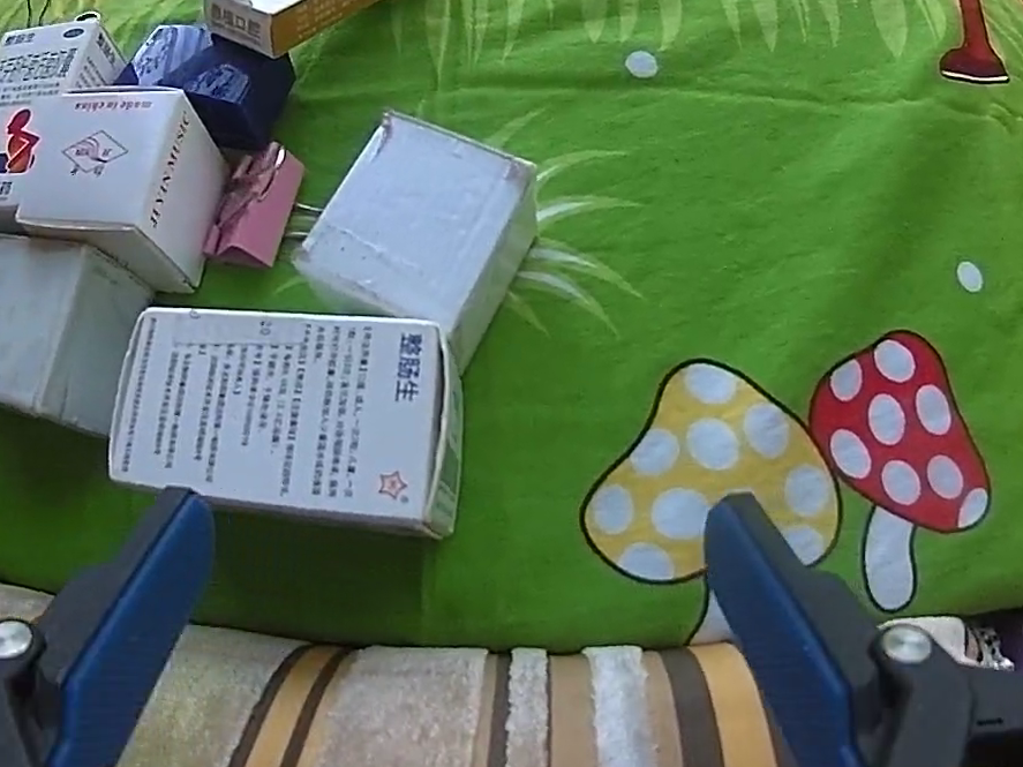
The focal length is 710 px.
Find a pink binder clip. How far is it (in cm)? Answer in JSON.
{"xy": [254, 211], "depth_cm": 18.7}
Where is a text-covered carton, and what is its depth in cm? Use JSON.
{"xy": [283, 419], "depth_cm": 13.4}
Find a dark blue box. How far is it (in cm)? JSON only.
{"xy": [219, 84], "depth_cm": 18.8}
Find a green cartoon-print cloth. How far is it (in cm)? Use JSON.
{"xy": [681, 67], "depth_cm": 20.7}
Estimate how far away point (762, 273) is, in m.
0.18
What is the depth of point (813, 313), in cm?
17.4
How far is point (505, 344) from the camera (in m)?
0.18
